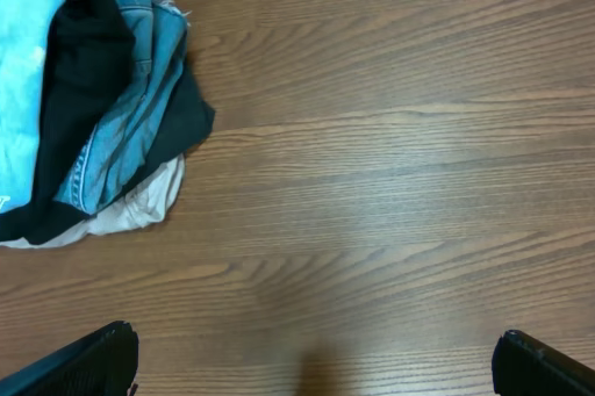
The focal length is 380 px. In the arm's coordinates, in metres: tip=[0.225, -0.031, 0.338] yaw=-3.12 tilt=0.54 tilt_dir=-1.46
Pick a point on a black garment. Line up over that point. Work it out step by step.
Black garment: at (88, 67)
Going straight down, the gripper lands at: (333, 262)
Error right in the image ≈ -0.193 m
Error up in the image ≈ 0.159 m
Image right, in the arm's axes = (cos(yaw), sin(yaw)) = (cos(-3.12), sin(-3.12)) = (-1.000, -0.022)
Image up, in the arm's axes = (-sin(yaw), cos(yaw)) = (0.022, -1.000)
Move = error right × image right + error up × image up = -0.193 × (-1.000, -0.022) + 0.159 × (0.022, -1.000) = (0.196, -0.155) m
Target = tip + move = (0.225, -0.031) + (0.196, -0.155) = (0.421, -0.186) m
Distance to move = √(0.196² + (-0.155)²) = 0.250 m
Already lined up (within 0.02 m)? 0.250 ≥ 0.02, so no
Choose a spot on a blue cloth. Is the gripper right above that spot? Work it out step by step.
Blue cloth: at (109, 162)
Going straight down, the gripper lands at: (333, 262)
Error right in the image ≈ -0.215 m
Error up in the image ≈ 0.099 m
Image right, in the arm's axes = (cos(yaw), sin(yaw)) = (cos(-3.12), sin(-3.12)) = (-1.000, -0.022)
Image up, in the arm's axes = (-sin(yaw), cos(yaw)) = (0.022, -1.000)
Move = error right × image right + error up × image up = -0.215 × (-1.000, -0.022) + 0.099 × (0.022, -1.000) = (0.217, -0.094) m
Target = tip + move = (0.225, -0.031) + (0.217, -0.094) = (0.442, -0.125) m
Distance to move = √(0.217² + (-0.094)²) = 0.236 m
Lined up (within 0.02 m)? 0.236 ≥ 0.02, so no
